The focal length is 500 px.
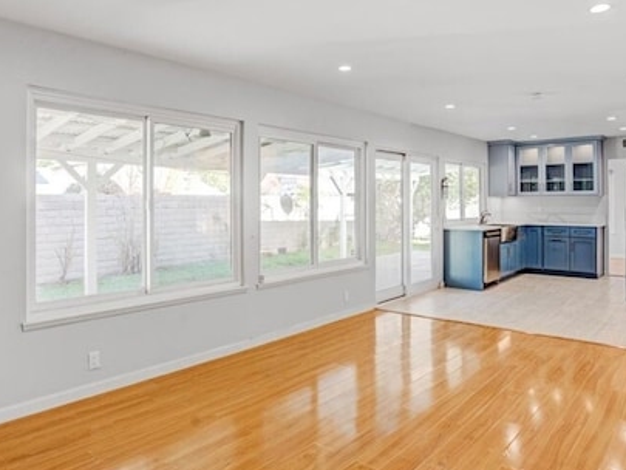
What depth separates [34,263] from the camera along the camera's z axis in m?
3.27

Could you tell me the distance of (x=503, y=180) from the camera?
9.13 m

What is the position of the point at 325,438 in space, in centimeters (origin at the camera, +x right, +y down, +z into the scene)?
(7, 114, 287)

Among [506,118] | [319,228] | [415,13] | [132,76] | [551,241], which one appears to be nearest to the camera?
[415,13]

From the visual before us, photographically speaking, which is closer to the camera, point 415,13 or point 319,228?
point 415,13

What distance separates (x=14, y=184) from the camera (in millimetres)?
3130

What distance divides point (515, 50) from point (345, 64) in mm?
1296

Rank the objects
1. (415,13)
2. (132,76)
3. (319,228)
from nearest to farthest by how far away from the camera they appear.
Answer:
1. (415,13)
2. (132,76)
3. (319,228)

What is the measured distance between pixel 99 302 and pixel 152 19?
2.00m

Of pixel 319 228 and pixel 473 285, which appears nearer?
pixel 319 228

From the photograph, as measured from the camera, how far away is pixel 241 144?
457cm

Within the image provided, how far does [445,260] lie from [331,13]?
17.9 feet

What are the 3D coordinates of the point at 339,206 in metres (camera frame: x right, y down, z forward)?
(0.31, -0.34, 5.87)

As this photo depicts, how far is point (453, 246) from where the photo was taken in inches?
301

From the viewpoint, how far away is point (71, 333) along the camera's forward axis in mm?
3416

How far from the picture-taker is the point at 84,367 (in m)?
3.49

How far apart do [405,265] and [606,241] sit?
13.7ft

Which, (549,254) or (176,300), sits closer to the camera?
(176,300)

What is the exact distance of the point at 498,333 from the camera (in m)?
5.05

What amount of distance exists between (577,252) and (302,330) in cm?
559

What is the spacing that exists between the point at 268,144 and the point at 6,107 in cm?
236

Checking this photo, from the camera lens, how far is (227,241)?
458 centimetres

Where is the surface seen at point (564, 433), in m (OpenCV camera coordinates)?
(1.43, 1.12, 2.89)
